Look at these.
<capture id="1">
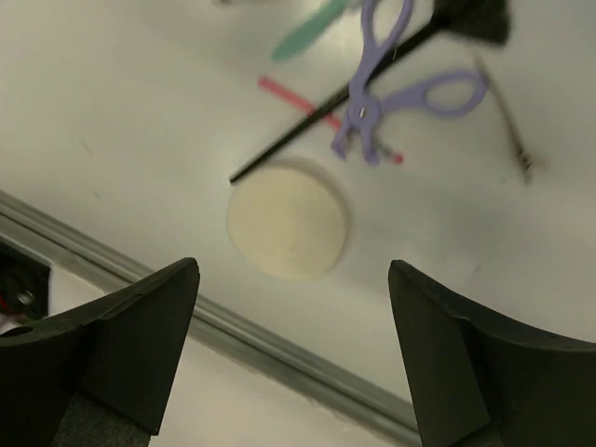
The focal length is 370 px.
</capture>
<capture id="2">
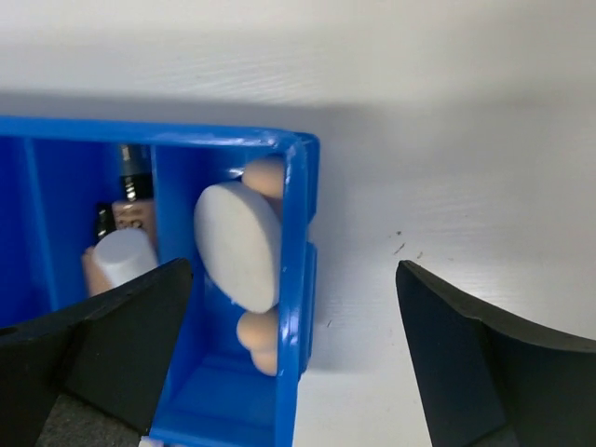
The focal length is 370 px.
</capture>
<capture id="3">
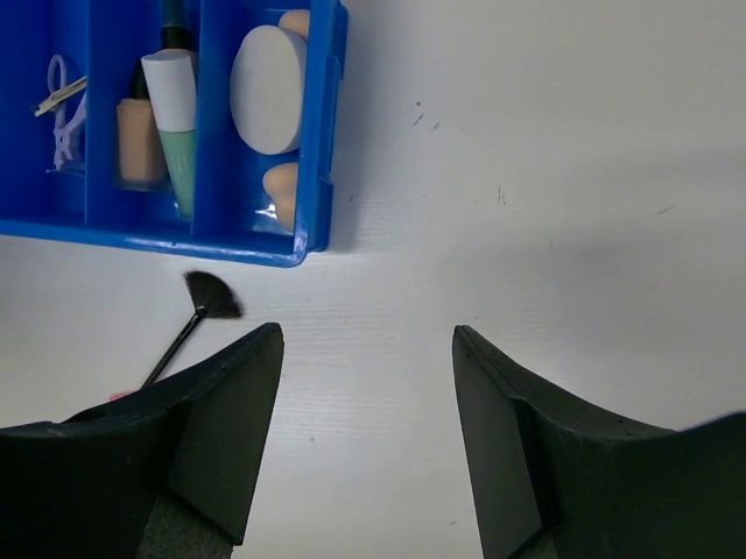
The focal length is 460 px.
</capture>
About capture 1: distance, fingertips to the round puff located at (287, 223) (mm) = 109
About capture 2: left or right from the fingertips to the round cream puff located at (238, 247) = left
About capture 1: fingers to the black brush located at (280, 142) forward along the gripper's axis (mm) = 111
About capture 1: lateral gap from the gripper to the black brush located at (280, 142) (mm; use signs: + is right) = -12
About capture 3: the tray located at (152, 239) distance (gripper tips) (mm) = 216
